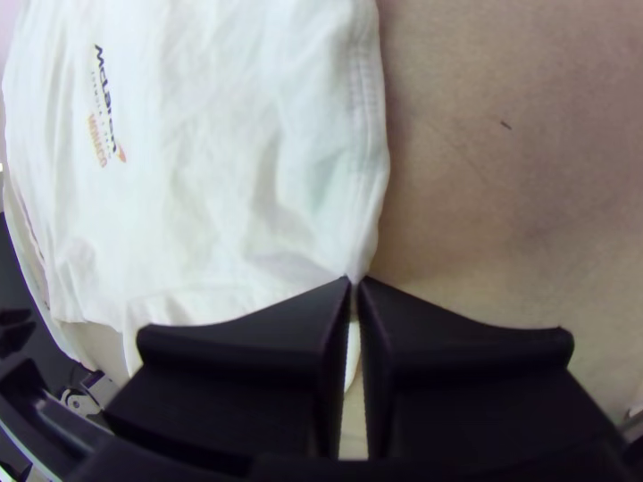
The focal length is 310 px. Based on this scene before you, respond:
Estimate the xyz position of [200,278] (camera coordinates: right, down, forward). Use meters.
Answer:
(-0.064, 0.020, 0.152)

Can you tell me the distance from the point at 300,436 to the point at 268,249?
0.312 feet

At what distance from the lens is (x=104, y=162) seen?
0.525ft

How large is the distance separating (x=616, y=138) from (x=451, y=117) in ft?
0.20

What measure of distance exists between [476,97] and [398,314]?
0.217 feet

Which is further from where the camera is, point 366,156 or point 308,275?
point 308,275

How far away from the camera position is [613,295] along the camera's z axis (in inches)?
3.10

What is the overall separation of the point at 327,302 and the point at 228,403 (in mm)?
42

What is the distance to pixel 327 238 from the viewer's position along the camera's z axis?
0.11 meters

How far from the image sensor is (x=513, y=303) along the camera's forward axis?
3.84 inches

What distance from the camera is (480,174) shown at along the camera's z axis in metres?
0.09

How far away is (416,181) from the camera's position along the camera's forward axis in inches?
3.70

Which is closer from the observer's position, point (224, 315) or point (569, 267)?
point (569, 267)

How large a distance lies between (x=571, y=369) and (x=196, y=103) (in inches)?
8.15

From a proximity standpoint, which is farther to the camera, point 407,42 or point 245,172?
point 245,172

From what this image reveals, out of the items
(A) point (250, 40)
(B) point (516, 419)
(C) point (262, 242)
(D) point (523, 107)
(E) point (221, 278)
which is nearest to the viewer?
(B) point (516, 419)

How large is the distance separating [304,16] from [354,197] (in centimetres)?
6.4

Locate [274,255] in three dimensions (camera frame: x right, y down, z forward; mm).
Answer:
(-19, 6, 124)

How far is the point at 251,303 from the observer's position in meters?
0.14

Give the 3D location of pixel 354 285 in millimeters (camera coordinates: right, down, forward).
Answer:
(11, 15, 105)

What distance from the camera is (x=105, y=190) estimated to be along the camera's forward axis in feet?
0.56

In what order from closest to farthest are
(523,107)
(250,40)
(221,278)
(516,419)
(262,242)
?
1. (516,419)
2. (523,107)
3. (250,40)
4. (262,242)
5. (221,278)

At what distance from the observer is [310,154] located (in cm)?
10.0
